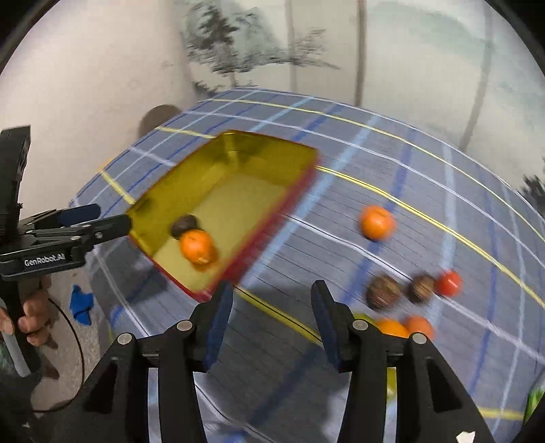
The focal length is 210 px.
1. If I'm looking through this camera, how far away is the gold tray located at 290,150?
29.3 centimetres.
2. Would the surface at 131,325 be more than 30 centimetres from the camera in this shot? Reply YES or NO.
NO.
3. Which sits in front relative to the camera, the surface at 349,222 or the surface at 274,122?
The surface at 349,222.
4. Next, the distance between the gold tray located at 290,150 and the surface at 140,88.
169.1 centimetres.
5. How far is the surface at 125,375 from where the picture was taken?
4.5 centimetres.
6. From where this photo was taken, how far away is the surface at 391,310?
17.9 centimetres.
